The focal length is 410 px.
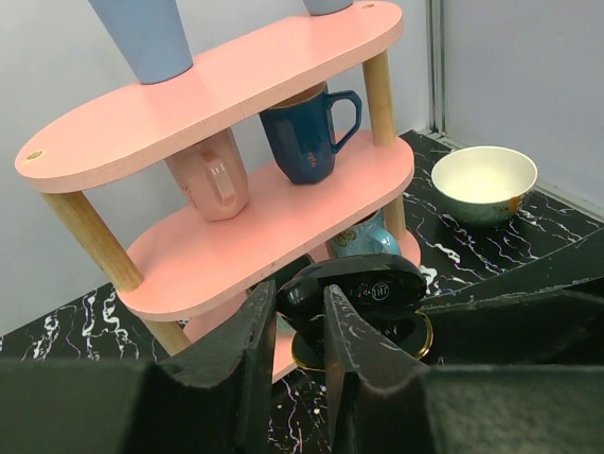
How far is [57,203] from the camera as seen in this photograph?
366 mm

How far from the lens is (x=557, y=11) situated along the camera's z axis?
60.3cm

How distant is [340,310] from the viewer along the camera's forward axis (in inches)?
4.41

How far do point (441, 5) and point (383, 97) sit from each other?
0.42 metres

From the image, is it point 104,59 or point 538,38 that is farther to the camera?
point 538,38

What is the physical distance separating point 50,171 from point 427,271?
50.1 centimetres

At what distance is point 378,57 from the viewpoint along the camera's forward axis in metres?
0.47

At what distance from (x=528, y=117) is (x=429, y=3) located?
28.3 centimetres

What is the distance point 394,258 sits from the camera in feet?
0.49

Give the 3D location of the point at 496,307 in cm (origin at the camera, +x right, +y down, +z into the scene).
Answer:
(6.8, 2.8, 14.3)

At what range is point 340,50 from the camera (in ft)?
1.20

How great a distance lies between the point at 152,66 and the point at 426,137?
0.64m

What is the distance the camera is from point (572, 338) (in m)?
0.15

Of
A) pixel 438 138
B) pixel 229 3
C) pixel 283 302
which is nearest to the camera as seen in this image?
pixel 283 302

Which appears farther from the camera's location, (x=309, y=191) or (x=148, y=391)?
(x=309, y=191)

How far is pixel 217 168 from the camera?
0.41 m

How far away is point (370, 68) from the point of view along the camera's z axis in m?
0.48

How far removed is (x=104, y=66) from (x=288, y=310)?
598 millimetres

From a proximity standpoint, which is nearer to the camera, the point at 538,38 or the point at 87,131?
the point at 87,131

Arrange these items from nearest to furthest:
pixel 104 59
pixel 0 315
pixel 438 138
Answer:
pixel 104 59, pixel 0 315, pixel 438 138

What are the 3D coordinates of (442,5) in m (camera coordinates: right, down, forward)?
(0.264, -0.415, 0.779)

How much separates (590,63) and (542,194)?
205mm

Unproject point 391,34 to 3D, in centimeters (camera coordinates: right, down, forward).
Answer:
(8.3, -17.8, 38.4)
